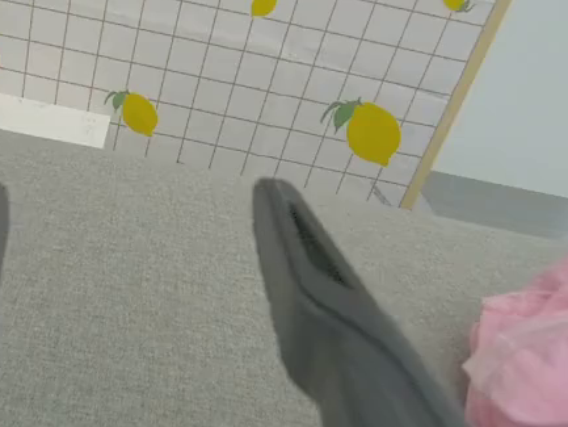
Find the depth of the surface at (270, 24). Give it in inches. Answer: 34.1 in.
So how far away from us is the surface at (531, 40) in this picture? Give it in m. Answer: 1.118 m.
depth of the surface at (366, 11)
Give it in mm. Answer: 877 mm.
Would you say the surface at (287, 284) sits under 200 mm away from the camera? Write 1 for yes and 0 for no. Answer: 1
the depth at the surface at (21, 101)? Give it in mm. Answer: 864 mm.
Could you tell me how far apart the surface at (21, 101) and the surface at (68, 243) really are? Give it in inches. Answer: 25.1 in.
